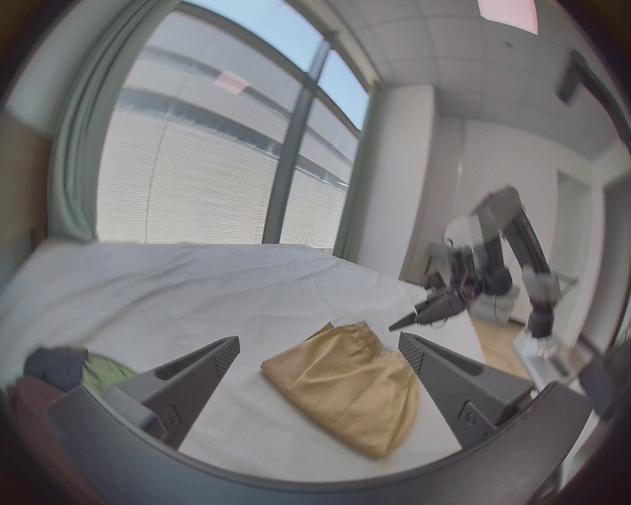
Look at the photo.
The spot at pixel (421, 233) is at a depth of 2.31 m.
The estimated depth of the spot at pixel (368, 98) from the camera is 1.88 m.
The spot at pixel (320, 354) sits 0.30 m from the camera.
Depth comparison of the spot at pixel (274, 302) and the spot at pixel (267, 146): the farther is the spot at pixel (267, 146).
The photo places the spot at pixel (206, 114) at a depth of 0.83 m.
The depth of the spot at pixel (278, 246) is 1.37 m.
